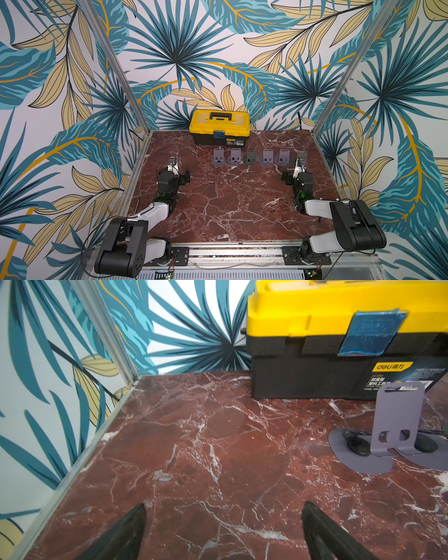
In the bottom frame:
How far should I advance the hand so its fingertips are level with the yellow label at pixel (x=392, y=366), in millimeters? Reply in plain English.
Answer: The along-axis distance from the fingertips to the yellow label at pixel (x=392, y=366) works out to 216 mm.
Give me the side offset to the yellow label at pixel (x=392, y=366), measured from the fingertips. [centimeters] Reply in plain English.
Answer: The left-right offset of the yellow label at pixel (x=392, y=366) with respect to the end effector is 29.0 cm to the right.
